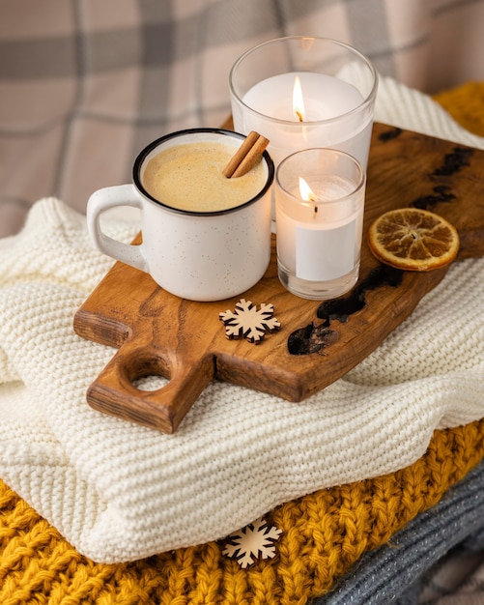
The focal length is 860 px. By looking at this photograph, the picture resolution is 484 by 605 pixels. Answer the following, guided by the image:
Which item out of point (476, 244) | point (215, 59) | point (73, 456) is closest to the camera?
point (73, 456)

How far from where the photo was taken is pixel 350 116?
78 cm

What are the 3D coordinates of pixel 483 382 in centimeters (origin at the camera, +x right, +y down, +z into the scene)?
(22, 7, 79)

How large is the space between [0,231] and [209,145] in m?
0.70

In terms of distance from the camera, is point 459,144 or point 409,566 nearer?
point 409,566

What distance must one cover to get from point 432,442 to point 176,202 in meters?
0.32

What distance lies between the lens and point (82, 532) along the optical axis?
0.69 metres

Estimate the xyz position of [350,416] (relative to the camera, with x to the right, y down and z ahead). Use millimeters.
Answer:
(92, 97, 732)

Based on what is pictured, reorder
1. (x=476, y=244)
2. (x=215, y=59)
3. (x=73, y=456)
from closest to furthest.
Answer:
(x=73, y=456), (x=476, y=244), (x=215, y=59)

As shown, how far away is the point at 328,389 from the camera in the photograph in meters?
0.75

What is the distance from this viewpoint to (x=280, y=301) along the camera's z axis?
771mm

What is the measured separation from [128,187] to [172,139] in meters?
0.07

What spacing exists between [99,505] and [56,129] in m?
0.91

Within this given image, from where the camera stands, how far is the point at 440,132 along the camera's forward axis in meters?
1.06

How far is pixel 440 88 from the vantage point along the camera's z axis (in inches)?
56.4

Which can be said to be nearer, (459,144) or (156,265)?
(156,265)

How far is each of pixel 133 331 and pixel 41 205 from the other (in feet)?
0.84

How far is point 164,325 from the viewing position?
2.45 ft

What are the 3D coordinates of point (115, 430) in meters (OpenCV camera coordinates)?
(-0.10, 0.10, 0.70)

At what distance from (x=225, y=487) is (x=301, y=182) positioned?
0.87 ft

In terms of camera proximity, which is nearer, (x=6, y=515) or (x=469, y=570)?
(x=6, y=515)

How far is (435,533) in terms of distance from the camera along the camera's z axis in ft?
2.69

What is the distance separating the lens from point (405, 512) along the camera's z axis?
757 mm
